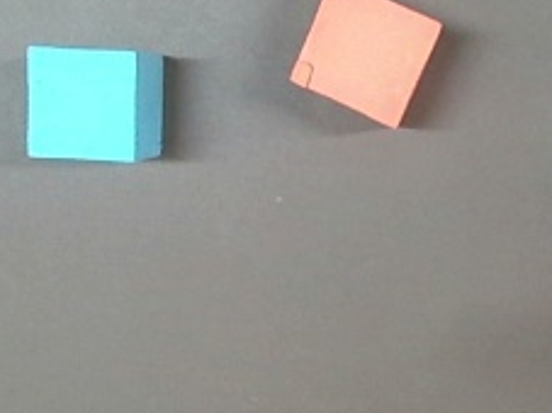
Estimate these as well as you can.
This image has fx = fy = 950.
(1) Can I get the width of the blue block located at <98, 98>? Round it. Answer in a sentence.
Solution: The blue block located at <98, 98> is approximately 7 centimeters in width.
(2) I'm curious how wide the orange block located at <368, 44> is. Round it. Answer in a sentence.
Solution: From the image, the width of the orange block located at <368, 44> is estimated at 6 centimeters.
(3) Tell me the distance from the camera to the blue block located at <98, 98>. Round it. Answer in a sentence.
Solution: The picture puts the blue block located at <98, 98> at a depth of 50 centimeters.
(4) Camera distance of the orange block located at <368, 44>? Round it. Answer in a sentence.
Solution: The estimated depth of the orange block located at <368, 44> from the camera is 49 centimeters.
